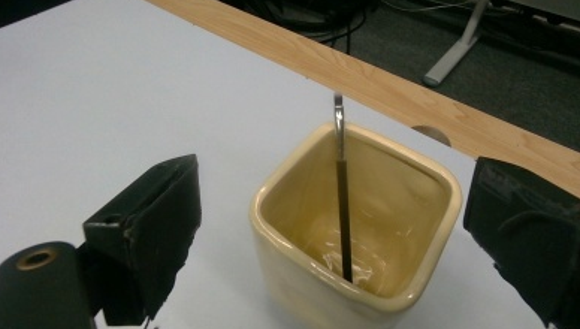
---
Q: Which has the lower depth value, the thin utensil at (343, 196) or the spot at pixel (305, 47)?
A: the thin utensil at (343, 196)
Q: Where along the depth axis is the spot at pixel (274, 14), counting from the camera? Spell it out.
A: one hundred fifty-seven centimetres
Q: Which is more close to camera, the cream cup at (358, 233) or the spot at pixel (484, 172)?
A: the spot at pixel (484, 172)
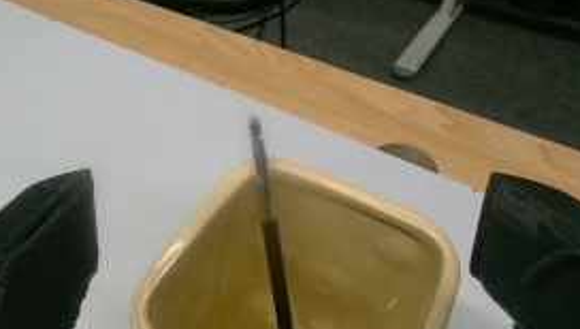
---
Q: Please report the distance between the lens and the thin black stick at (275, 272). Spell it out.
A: sixteen centimetres
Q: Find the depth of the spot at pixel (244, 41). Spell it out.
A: forty-five centimetres
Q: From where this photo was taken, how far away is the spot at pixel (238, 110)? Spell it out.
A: thirty-five centimetres
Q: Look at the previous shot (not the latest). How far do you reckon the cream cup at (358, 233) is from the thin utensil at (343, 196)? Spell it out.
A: seven centimetres
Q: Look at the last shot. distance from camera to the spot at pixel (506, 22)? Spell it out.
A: one hundred sixty-nine centimetres
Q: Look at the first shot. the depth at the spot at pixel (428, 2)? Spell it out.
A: one hundred seventy-nine centimetres
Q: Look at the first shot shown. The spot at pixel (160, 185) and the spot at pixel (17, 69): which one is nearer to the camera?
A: the spot at pixel (160, 185)
